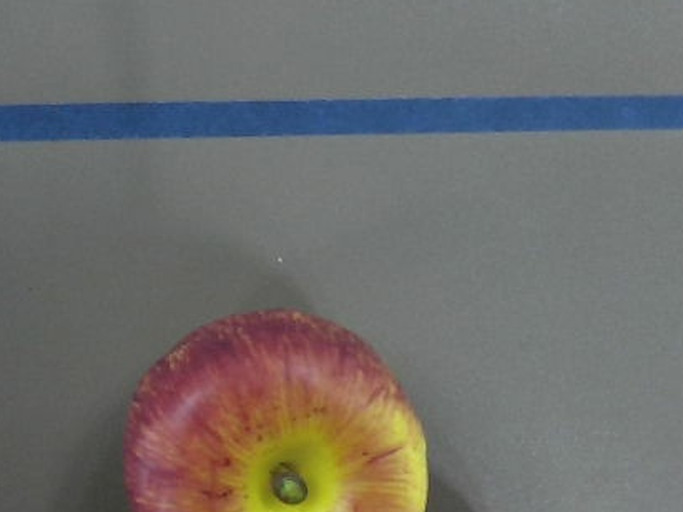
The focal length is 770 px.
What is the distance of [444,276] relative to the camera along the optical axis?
0.680ft

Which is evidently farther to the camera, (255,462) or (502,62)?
(502,62)

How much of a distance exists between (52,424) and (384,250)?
9.7 centimetres

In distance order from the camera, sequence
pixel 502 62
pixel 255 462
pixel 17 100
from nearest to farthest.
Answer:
pixel 255 462, pixel 17 100, pixel 502 62

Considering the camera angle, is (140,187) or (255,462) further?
(140,187)

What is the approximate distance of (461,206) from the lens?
207mm

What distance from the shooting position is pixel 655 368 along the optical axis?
21.9 centimetres

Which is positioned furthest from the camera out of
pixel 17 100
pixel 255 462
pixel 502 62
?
pixel 502 62

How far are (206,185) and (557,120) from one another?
9.4 centimetres

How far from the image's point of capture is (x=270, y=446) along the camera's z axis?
150mm

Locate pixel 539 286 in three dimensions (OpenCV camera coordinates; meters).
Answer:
(0.053, 0.008, 0.212)

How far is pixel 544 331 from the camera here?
0.213m

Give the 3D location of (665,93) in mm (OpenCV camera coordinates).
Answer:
(86, -43, 216)

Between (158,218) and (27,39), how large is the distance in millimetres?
54

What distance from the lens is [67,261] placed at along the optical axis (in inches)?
7.51

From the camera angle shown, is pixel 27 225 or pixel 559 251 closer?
pixel 27 225

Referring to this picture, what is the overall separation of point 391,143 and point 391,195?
0.013m

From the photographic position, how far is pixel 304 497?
152mm

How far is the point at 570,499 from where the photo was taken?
8.50 inches

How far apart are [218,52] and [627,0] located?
0.355ft

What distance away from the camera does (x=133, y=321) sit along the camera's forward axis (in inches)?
7.64

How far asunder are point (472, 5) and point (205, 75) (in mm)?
71

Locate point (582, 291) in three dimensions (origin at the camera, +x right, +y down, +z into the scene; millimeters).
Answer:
(65, 10, 214)
